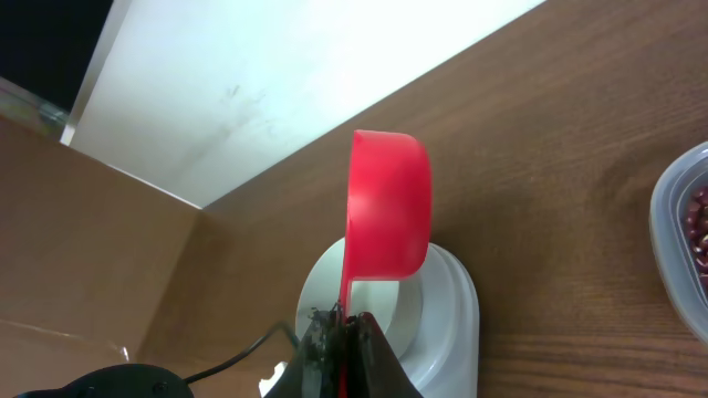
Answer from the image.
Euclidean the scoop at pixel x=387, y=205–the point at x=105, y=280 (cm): 99.5
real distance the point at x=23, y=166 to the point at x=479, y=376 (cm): 105.1
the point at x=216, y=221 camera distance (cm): 90.4
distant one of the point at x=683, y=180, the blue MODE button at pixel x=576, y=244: blue MODE button not found
